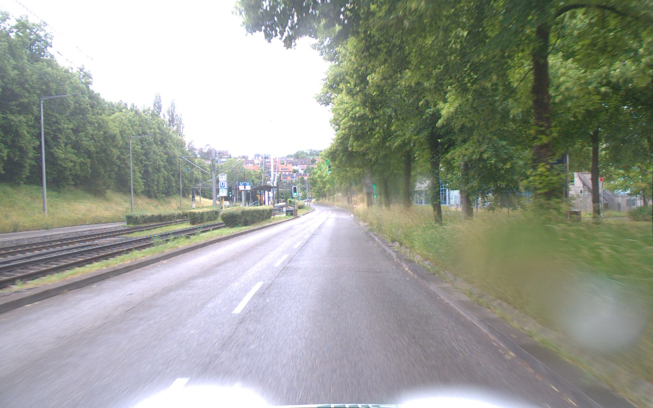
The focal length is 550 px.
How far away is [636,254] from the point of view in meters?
5.08

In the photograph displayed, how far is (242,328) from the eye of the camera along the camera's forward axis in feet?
23.0

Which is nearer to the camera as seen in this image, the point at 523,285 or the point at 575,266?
the point at 575,266

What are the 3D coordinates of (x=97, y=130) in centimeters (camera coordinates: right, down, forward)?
(-3070, -884, 7196)

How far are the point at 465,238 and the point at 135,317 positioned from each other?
5.49 metres

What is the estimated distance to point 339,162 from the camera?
126 ft

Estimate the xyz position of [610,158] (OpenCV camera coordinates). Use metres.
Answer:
(12.61, -1.82, 24.81)

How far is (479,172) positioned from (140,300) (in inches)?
423

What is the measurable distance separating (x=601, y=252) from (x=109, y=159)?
7430 cm

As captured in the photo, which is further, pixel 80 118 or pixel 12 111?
pixel 80 118

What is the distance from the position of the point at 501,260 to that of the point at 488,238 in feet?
1.56

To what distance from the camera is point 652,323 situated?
4.34 meters

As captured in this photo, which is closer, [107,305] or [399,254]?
[107,305]

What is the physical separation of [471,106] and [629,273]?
7.77 metres

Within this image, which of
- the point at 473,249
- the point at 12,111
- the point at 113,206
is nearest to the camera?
the point at 473,249

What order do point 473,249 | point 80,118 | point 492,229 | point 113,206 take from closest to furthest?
1. point 492,229
2. point 473,249
3. point 80,118
4. point 113,206

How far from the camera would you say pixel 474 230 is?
857 centimetres

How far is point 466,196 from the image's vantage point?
66.2 ft

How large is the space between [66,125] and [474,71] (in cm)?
5854

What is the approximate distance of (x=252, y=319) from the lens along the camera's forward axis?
7581mm

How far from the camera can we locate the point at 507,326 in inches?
255

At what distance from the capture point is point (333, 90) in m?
18.6

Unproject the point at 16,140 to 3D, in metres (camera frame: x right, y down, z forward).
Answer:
(-28.44, -5.21, 49.52)
